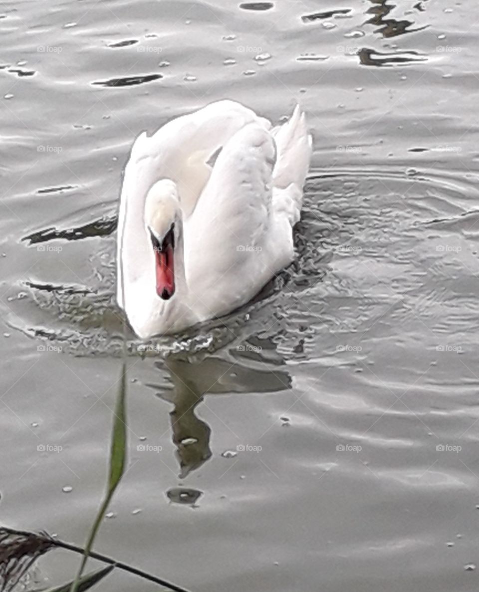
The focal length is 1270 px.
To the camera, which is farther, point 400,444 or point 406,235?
point 406,235

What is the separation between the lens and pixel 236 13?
1148 centimetres

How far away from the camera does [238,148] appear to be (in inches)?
296

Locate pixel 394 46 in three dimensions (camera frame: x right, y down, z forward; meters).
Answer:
(1.31, -2.10, 10.71)

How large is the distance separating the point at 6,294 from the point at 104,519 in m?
2.31

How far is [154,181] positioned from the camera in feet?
24.8

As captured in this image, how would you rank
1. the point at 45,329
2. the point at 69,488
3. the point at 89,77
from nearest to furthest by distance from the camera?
the point at 69,488
the point at 45,329
the point at 89,77

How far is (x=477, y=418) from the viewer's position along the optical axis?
6324mm

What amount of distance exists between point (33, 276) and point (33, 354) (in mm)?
924

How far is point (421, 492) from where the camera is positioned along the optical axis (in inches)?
227

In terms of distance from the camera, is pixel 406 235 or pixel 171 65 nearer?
pixel 406 235

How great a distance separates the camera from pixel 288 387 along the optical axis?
6793 millimetres

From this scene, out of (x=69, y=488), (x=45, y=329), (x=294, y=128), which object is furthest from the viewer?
(x=294, y=128)

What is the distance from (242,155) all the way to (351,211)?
1.22m

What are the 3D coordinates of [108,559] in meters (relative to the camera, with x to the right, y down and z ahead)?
(-0.27, 0.55, 2.62)

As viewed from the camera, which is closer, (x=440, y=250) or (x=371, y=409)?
(x=371, y=409)

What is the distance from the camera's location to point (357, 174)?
8883 millimetres

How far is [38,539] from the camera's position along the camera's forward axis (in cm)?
211

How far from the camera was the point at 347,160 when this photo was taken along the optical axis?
360 inches

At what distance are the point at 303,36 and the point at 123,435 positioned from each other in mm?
9325

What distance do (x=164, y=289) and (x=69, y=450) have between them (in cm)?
112

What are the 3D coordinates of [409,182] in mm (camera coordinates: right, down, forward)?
(1167, -778, 8727)

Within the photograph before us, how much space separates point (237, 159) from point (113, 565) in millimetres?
5324
